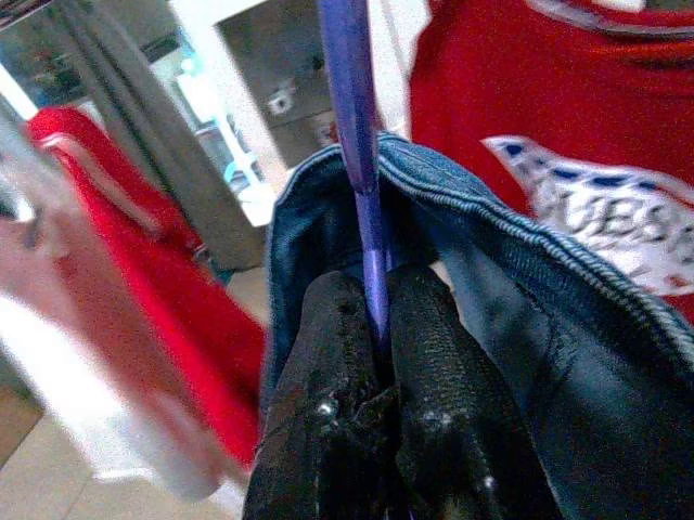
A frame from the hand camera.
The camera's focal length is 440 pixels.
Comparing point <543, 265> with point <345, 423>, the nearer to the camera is point <345, 423>.
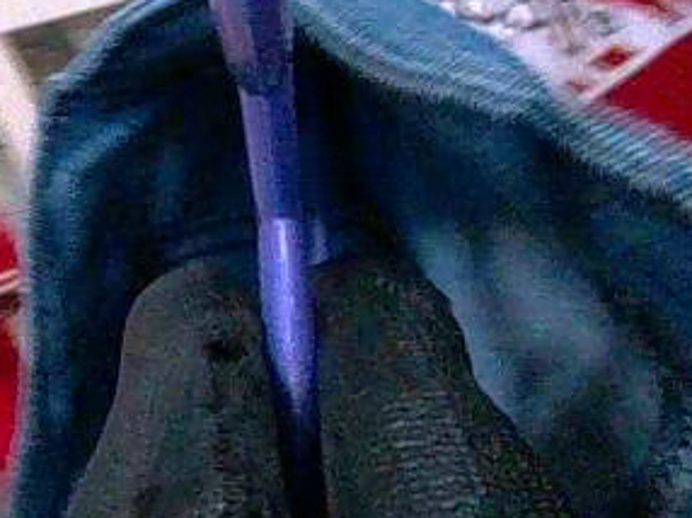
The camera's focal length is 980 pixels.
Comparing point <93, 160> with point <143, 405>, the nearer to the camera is point <143, 405>.
